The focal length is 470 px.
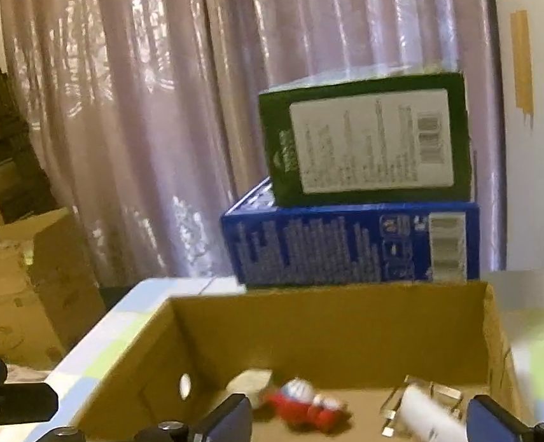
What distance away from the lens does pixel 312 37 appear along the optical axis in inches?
55.57

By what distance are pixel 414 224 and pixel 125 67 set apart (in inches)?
57.76

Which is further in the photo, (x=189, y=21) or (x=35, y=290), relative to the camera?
(x=189, y=21)

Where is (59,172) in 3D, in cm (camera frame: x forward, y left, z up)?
(191.1, 92.2, 23.2)

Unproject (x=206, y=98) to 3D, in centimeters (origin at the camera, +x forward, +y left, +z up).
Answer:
(157.0, 22.9, 41.5)

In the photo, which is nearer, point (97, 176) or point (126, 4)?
point (126, 4)

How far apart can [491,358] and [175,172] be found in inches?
58.66

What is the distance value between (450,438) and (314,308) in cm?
18.0

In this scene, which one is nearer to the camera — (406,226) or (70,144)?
(406,226)

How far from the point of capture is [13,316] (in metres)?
1.21

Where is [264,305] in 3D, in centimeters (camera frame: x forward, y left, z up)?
(46.9, 0.8, -8.3)

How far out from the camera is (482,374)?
0.43 meters

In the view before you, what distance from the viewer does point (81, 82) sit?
1698 millimetres

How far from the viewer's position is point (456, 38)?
1.28 metres

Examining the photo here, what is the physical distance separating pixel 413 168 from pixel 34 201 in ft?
6.17

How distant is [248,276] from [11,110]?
1830 millimetres

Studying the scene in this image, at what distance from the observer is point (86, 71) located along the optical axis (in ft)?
5.49

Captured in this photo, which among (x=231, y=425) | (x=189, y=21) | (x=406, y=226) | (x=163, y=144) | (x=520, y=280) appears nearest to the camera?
(x=231, y=425)

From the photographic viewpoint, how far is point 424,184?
437 mm

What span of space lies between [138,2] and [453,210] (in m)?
1.48

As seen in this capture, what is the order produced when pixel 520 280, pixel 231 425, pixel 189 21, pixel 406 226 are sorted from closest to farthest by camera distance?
pixel 231 425
pixel 406 226
pixel 520 280
pixel 189 21

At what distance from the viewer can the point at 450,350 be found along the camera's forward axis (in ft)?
1.41

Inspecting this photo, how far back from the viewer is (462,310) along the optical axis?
1.344ft
